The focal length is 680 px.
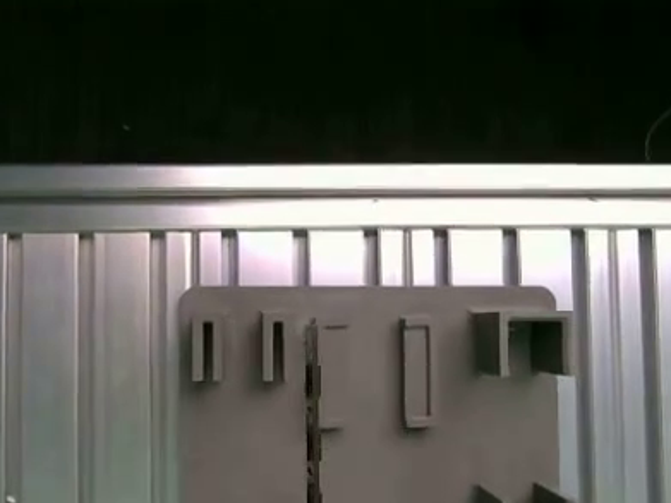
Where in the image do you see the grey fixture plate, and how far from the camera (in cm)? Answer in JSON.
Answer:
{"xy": [378, 440], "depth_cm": 36.7}

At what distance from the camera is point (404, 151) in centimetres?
119.9

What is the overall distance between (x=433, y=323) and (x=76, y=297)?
0.194 metres

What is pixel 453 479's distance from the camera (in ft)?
1.212

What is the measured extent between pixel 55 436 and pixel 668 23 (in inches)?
51.28

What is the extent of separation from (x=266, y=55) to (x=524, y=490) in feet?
3.169

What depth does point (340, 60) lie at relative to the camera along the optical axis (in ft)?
3.954

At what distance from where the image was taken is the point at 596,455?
39.0 cm

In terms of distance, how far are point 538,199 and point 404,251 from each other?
82 millimetres

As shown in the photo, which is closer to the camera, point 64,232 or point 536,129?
point 64,232

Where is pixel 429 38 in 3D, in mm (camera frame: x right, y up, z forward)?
(162, 371, 1231)

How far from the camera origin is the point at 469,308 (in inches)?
15.02

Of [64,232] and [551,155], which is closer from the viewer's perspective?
[64,232]

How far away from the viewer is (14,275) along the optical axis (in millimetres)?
359

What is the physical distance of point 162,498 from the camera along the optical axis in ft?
1.163

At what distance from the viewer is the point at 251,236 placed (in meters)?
0.376

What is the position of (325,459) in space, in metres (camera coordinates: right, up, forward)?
(-0.006, -0.112, 0.362)

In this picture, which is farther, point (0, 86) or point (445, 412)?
point (0, 86)
